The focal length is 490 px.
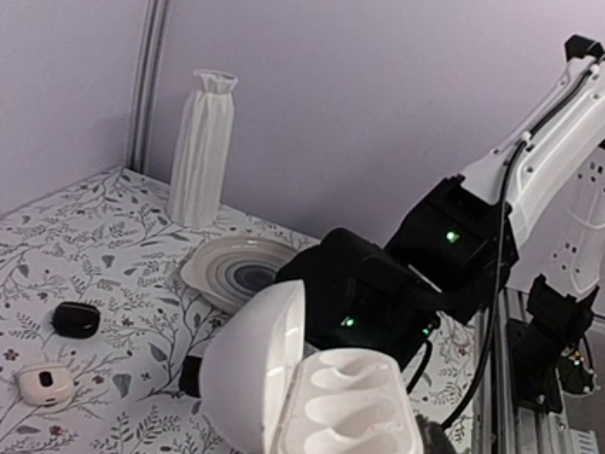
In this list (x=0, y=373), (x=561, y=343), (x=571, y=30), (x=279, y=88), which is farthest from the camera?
(x=279, y=88)

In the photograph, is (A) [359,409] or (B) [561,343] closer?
(A) [359,409]

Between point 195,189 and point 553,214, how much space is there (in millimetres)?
584

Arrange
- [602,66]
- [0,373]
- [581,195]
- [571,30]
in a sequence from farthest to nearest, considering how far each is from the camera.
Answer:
1. [571,30]
2. [581,195]
3. [0,373]
4. [602,66]

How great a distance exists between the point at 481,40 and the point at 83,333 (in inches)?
26.68

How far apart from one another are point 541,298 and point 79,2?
78.0 cm

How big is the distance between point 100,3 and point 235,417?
0.790 metres

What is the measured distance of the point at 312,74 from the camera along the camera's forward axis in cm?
77.6

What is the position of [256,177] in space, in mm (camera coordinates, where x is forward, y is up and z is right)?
(873, 89, -83)

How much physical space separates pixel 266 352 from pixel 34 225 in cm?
69.3

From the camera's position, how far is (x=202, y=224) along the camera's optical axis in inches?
30.23

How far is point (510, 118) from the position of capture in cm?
69.8

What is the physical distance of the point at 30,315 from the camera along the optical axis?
1.615ft

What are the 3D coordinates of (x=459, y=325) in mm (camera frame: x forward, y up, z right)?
(673, -145, 226)

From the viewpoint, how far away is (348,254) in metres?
0.288

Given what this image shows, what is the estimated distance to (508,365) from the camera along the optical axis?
601mm

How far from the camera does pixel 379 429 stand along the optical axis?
0.075m

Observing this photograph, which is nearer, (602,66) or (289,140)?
(602,66)

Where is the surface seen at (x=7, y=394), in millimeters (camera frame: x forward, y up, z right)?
(390, -162, -283)

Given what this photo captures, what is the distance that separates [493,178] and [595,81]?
0.431 feet

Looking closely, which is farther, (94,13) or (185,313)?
(94,13)

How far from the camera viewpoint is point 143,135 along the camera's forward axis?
0.917 meters

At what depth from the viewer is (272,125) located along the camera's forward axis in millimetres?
830
